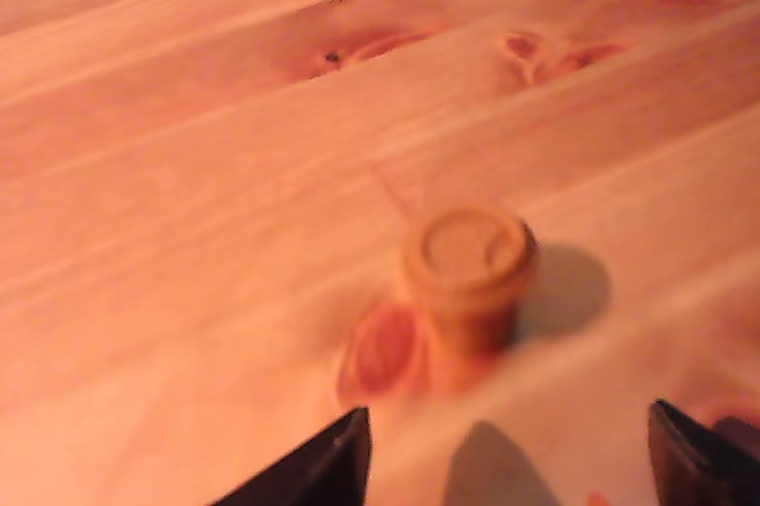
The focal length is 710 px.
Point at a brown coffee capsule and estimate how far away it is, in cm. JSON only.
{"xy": [470, 254], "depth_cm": 15.6}
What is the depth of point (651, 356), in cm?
17.3
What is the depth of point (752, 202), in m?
0.204
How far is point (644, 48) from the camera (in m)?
0.255
